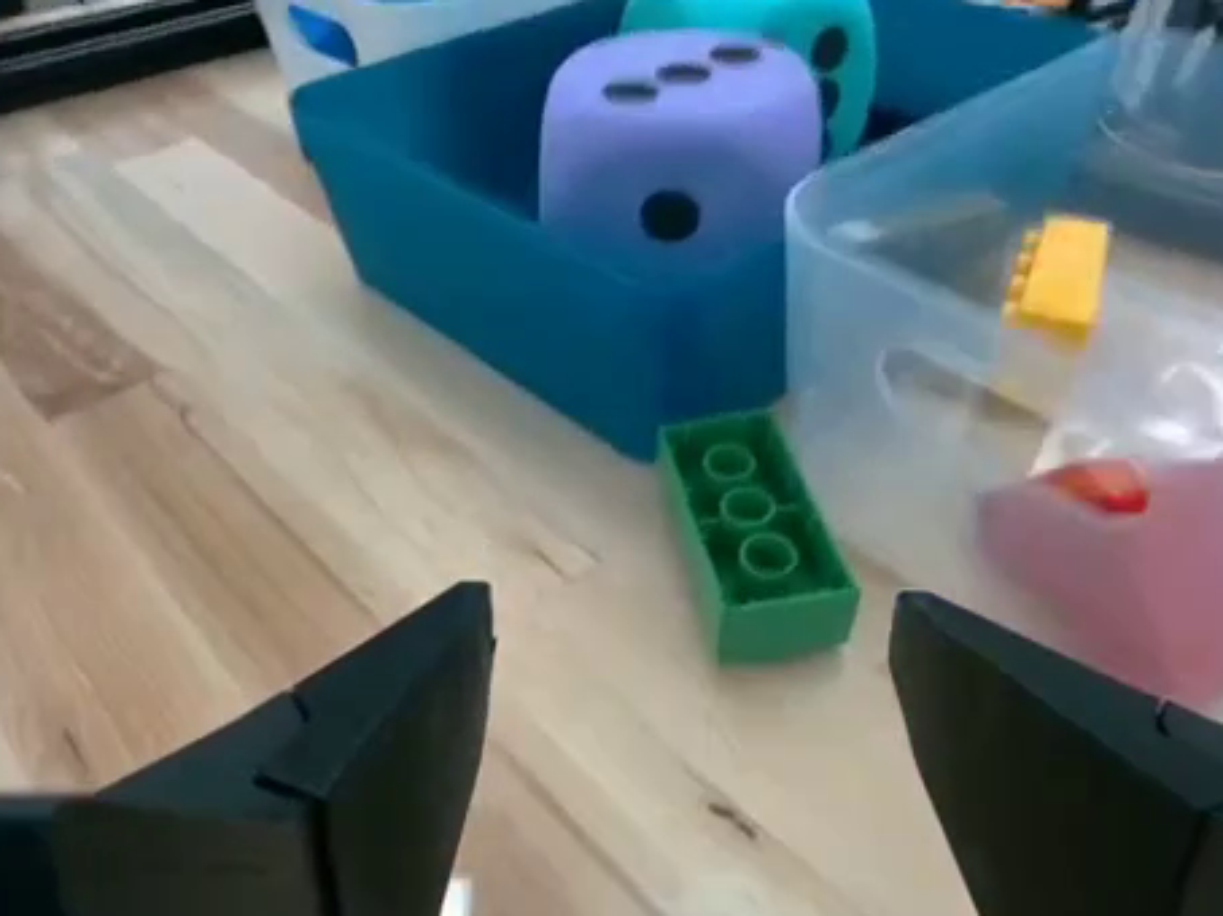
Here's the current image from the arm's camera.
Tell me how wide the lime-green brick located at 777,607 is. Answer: 3.3 centimeters
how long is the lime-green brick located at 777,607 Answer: 6.5 centimeters
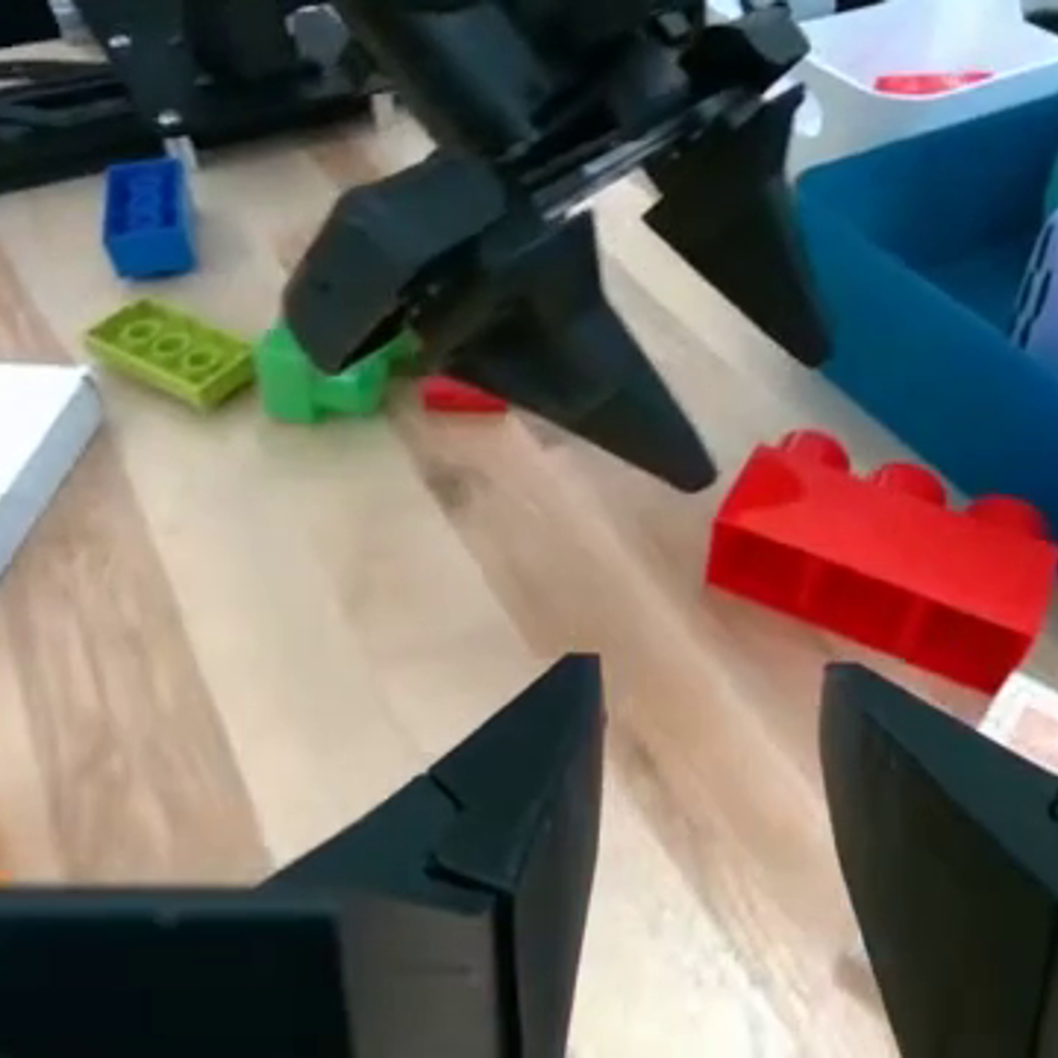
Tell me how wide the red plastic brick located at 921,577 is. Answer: 5.9 centimeters
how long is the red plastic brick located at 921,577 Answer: 9.4 centimeters
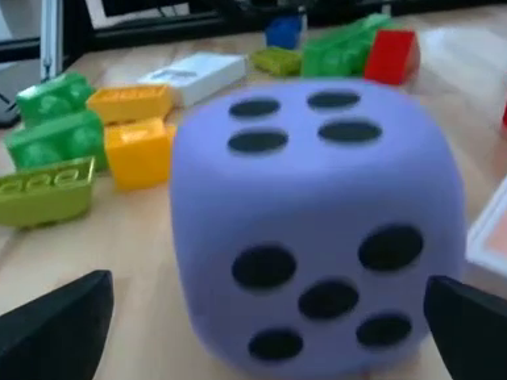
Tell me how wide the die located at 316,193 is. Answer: 8.0 centimeters
